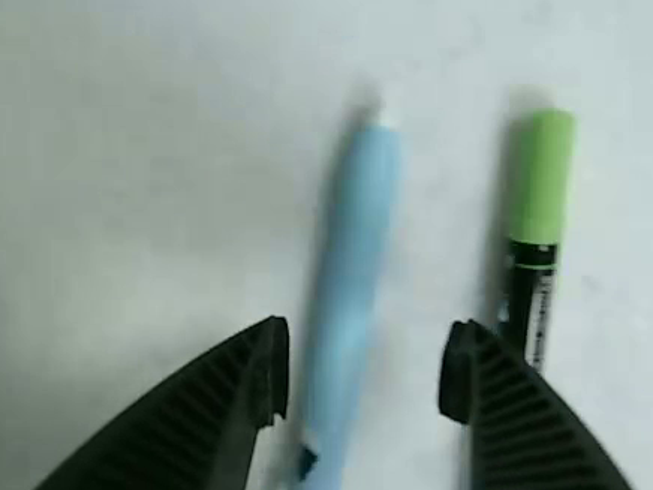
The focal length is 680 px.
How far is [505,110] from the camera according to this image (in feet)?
0.46

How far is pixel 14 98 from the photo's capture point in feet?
0.48

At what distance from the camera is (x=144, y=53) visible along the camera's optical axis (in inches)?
5.57

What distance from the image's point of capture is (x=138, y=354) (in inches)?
6.33

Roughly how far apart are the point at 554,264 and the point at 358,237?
0.139 ft

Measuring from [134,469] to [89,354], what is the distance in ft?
0.25

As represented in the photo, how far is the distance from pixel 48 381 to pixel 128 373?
2.0 centimetres

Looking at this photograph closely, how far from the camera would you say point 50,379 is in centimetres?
16.3

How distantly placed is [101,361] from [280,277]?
4.9cm

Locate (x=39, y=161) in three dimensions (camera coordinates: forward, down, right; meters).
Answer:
(0.149, -0.019, -0.063)

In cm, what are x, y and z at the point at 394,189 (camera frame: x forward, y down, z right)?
(14.7, -1.2, 1.5)

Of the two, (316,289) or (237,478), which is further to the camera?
(316,289)

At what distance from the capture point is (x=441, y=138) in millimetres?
144

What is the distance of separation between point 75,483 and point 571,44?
0.389 feet

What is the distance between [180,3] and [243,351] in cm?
7.2

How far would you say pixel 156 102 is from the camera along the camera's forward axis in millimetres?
144

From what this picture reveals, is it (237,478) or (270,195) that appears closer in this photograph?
(237,478)

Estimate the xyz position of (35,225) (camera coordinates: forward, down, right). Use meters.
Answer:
(0.153, -0.004, -0.066)

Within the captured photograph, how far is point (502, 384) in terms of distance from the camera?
110 mm

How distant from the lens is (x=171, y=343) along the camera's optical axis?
0.524ft
